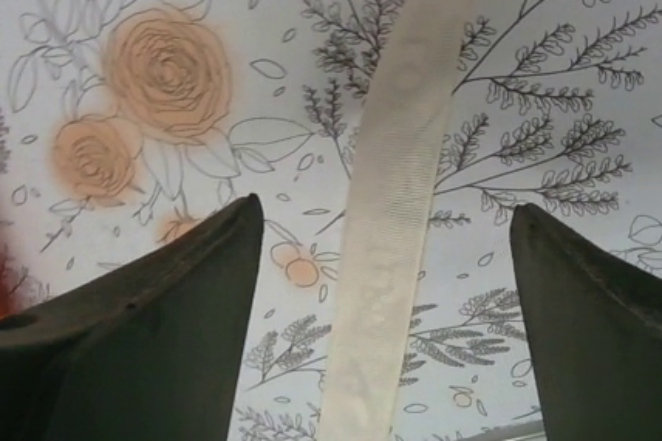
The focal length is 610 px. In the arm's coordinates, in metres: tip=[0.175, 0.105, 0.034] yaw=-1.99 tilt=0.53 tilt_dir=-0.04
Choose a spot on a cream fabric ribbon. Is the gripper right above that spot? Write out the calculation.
Cream fabric ribbon: at (406, 118)
Spot straight below the gripper: (405, 176)
Error right in the picture ≈ 0.000 m
Error up in the picture ≈ 0.017 m
Picture right, in the arm's axes = (cos(yaw), sin(yaw)) = (cos(-1.99), sin(-1.99)) = (-0.407, -0.913)
Picture up, in the arm's axes = (-sin(yaw), cos(yaw)) = (0.913, -0.407)
Move = error right * picture right + error up * picture up = 0.000 * (-0.407, -0.913) + 0.017 * (0.913, -0.407) = (0.016, -0.007) m
New position = tip + move = (0.175, 0.105) + (0.016, -0.007) = (0.191, 0.098) m
Distance to move = sqrt(0.016^2 + (-0.007)^2) = 0.017 m
Lined up (within 0.02 m)? 0.017 < 0.02, so yes
